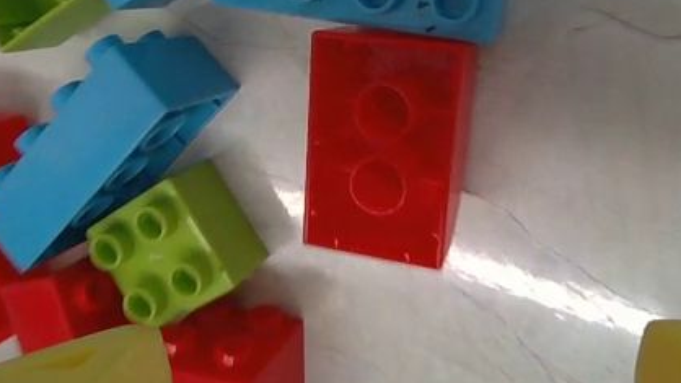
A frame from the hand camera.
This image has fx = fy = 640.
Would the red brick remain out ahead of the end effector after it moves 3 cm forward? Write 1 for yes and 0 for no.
1

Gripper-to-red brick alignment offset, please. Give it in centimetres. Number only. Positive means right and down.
[-0.2, -0.7]

